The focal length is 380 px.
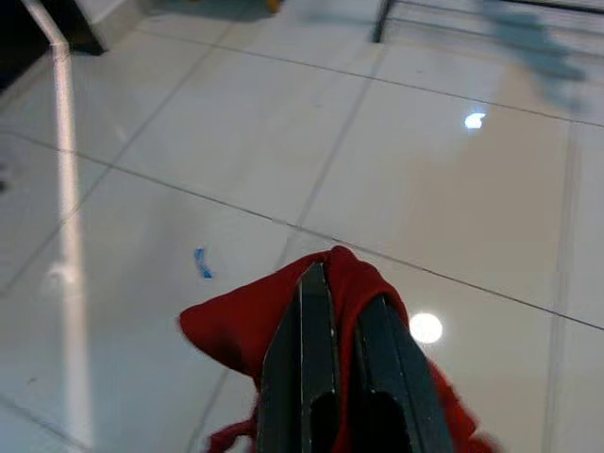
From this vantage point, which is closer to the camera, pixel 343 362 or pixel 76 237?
pixel 343 362

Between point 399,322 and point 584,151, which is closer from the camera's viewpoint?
point 399,322

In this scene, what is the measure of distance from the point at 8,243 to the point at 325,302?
1136 millimetres

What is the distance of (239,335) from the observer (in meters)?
0.10

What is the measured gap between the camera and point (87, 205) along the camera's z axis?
981 millimetres

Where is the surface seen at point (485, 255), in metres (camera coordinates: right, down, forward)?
(0.417, 0.078, 0.860)

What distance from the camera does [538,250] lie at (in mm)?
865

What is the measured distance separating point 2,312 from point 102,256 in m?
0.24

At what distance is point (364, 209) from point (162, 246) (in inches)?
19.44

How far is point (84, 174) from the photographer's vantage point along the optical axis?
1.03 metres

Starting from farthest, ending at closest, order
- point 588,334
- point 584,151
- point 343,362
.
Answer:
point 584,151
point 588,334
point 343,362

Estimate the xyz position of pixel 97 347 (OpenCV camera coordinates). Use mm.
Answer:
(-439, 273, 815)

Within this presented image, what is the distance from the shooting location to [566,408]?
70.6 centimetres

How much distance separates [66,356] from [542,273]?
1.05 meters

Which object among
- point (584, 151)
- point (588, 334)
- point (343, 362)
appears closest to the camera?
point (343, 362)

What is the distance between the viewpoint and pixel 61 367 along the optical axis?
806 millimetres

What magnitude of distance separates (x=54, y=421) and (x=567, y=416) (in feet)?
3.24

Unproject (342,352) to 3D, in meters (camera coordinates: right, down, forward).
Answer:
(0.008, 0.025, 0.071)

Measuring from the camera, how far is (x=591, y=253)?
2.812ft

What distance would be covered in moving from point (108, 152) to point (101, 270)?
0.35 metres

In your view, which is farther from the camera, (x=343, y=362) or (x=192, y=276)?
(x=192, y=276)

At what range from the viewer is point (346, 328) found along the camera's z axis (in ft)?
0.24

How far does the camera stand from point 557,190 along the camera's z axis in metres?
0.94
